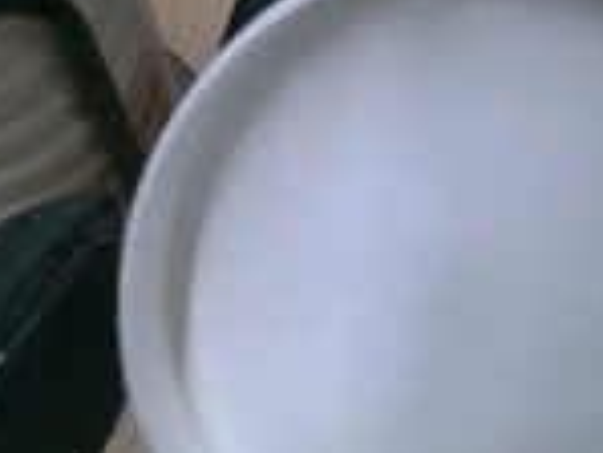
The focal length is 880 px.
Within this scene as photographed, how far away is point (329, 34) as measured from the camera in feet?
0.24

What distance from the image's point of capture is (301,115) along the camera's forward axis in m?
0.08

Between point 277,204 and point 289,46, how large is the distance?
14 millimetres

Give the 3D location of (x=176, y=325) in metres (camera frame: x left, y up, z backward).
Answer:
(0.011, -0.009, -0.081)

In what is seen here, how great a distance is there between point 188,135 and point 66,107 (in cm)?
10.3

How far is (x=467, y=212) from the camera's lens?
0.07 m

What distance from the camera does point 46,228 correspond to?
0.291 ft

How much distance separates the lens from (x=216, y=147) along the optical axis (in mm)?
76

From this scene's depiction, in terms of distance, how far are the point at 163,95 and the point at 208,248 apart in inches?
5.35

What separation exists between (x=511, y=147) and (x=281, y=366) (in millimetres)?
28

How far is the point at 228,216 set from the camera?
79 mm

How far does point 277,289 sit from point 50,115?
0.10m

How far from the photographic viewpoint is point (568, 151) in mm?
73

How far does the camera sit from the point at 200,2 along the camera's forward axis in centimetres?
29.0

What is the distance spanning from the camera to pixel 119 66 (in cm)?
17.6

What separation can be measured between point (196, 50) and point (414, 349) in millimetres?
219

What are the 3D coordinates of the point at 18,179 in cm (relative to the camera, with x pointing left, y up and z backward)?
(5.5, 0.9, -17.6)

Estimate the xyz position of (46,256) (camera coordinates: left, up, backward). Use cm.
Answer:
(2.3, -0.3, -8.4)
